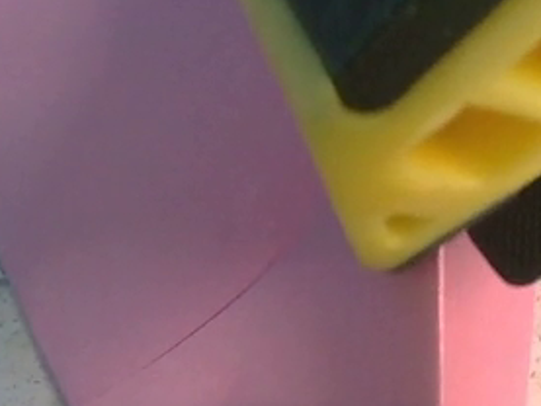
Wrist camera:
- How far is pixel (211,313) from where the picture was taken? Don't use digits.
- Thirteen centimetres
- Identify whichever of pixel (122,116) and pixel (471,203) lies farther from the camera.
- Pixel (122,116)
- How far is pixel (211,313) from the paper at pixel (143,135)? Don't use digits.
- Four centimetres
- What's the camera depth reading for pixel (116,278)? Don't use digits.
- Thirteen centimetres
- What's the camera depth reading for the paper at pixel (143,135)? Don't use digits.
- Fifteen centimetres
